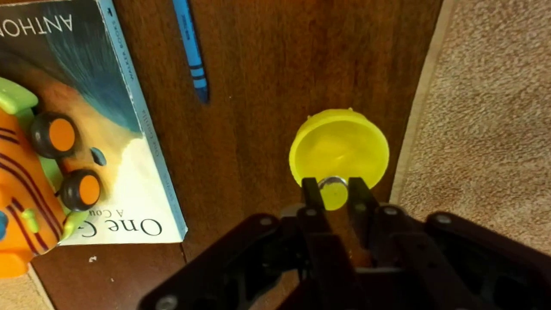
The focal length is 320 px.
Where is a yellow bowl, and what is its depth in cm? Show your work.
Pixel: (344, 147)
Edge pixels: (291, 146), (389, 149)
Size in the image = sqrt((389 - 291)^2 + (149 - 146)^2) = 98 px
Real size: about 5.6 cm
Depth = focal length * real size / size in the image = 320 * 5.6 / 98 = 18.3 cm
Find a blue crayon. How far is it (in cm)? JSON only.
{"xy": [191, 51], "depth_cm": 18.7}
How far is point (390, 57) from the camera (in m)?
0.188
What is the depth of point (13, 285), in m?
0.324
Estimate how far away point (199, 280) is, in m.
0.090
